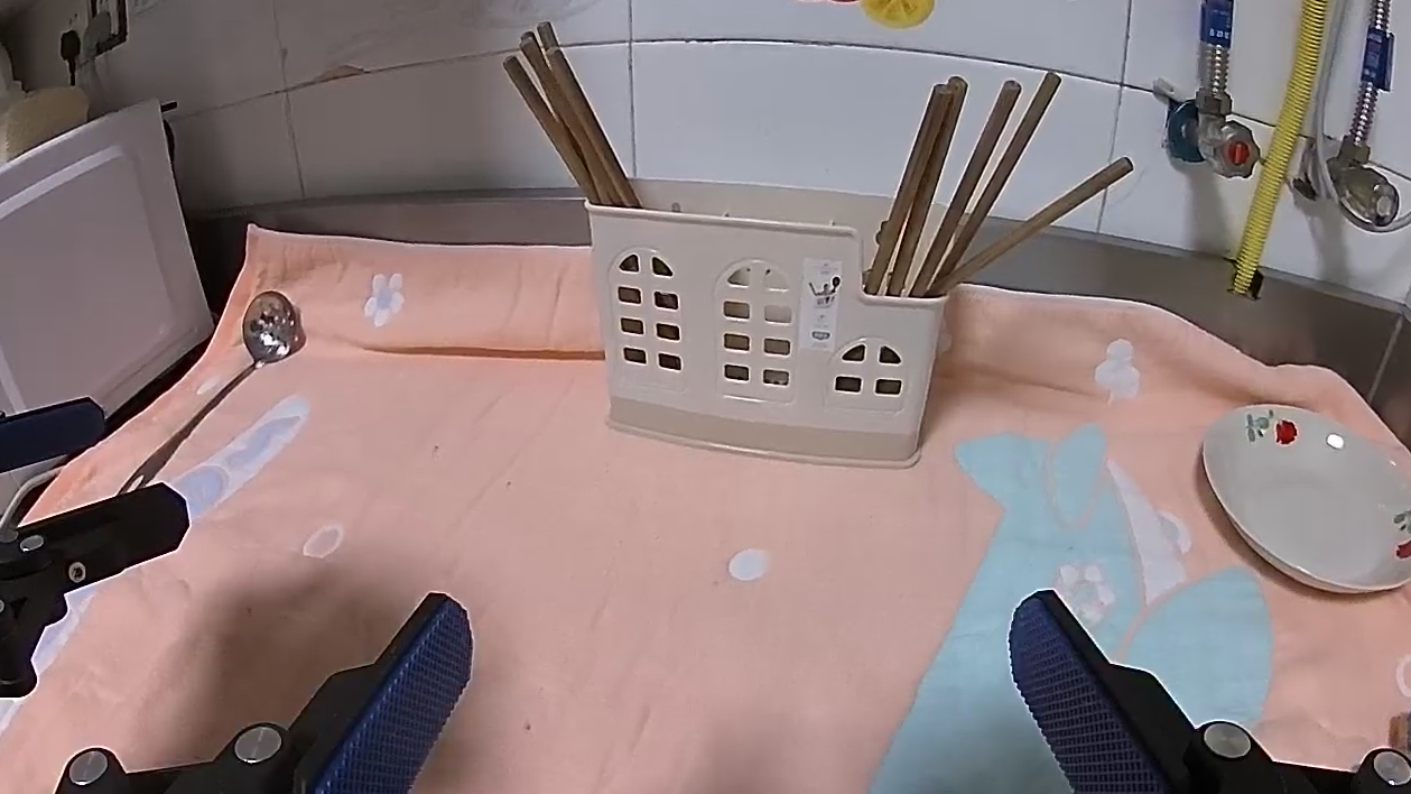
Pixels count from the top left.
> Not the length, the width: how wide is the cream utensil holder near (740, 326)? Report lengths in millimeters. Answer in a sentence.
The cream utensil holder near (740, 326) has a width of 185 mm.
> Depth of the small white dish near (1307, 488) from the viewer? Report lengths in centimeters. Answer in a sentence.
From where the picture was taken, the small white dish near (1307, 488) is about 34.1 cm away.
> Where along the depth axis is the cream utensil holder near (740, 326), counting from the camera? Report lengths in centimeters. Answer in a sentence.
Seen from the camera, the cream utensil holder near (740, 326) lies at a depth of 36.1 cm.
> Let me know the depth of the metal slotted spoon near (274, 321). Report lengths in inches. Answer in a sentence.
From the lens, the metal slotted spoon near (274, 321) is about 19.4 in away.
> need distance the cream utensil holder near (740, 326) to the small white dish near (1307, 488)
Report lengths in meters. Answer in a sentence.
Measured point to point, the cream utensil holder near (740, 326) and the small white dish near (1307, 488) are 0.391 m apart.
